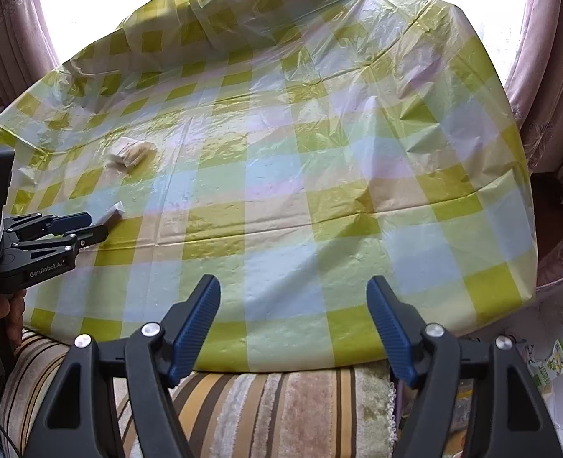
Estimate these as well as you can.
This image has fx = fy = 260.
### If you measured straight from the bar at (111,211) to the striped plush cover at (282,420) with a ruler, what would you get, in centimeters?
25.4cm

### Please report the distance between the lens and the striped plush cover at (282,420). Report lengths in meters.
0.111m

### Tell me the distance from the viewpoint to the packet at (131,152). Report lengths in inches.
11.4in

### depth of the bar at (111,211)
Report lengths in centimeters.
23.7cm

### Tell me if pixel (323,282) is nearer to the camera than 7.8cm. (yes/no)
No

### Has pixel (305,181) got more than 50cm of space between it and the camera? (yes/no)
No

